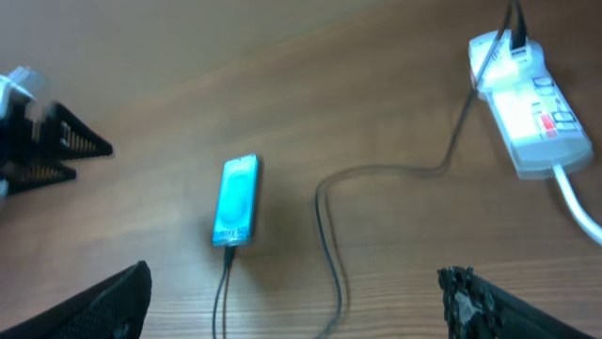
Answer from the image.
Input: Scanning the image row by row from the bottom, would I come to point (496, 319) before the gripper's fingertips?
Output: Yes.
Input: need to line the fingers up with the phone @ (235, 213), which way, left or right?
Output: Left.
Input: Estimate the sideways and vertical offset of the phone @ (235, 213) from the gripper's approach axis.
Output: Move the gripper 9.7 centimetres left and 18.3 centimetres down.
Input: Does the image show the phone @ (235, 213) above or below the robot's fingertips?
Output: The phone @ (235, 213) appears above the robot's fingertips in the image.
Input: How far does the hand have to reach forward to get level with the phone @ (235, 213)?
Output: Roughly 32.1 centimetres ahead of the tips.
